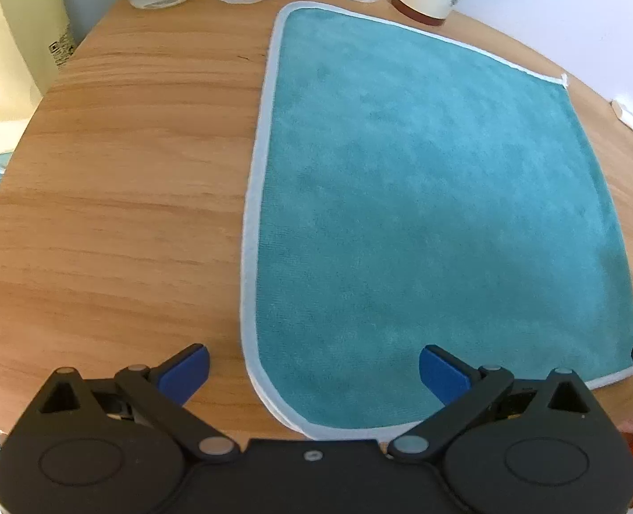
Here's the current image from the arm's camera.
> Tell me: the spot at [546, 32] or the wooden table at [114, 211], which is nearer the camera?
The wooden table at [114, 211].
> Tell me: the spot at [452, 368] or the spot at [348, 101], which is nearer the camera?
The spot at [452, 368].
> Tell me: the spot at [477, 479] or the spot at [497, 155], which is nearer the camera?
The spot at [477, 479].
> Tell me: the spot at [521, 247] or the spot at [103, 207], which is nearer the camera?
The spot at [103, 207].
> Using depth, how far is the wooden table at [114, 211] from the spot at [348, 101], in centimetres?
About 14.5 cm.
